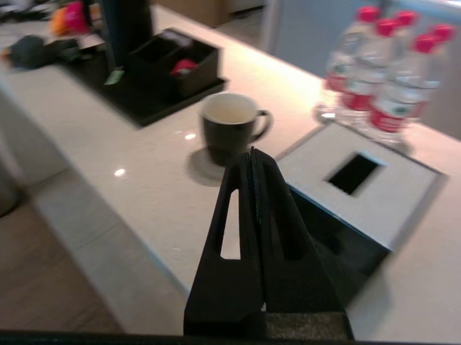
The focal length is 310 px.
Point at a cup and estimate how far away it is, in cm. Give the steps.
Position in the image: (231, 113)
Edge pixels: (205, 142), (252, 100)
Size in the image = sqrt((252 - 205)^2 + (142 - 100)^2) = 63 px
Actual size ≈ 10.1 cm
Distance = focal length * actual size / size in the image = 310 * 10.1 / 63 = 49.7 cm
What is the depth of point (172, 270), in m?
0.381
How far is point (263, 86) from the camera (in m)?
0.725
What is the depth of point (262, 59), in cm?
83.3
